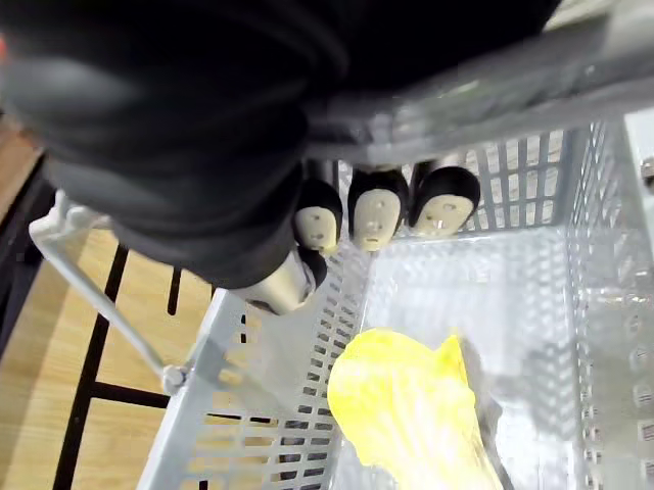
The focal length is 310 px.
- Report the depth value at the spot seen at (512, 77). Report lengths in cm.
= 4.8
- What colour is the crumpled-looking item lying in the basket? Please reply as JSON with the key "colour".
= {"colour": "yellow"}
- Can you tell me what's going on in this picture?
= A robotic hand with dark, pale-tipped fingers hovers over a grey slotted plastic basket that holds a yellow item.
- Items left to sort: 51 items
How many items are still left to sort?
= There are 51 items left to sort.
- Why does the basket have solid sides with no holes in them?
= It doesn't; its sides have slots.
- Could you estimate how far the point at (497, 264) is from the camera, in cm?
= 31.2
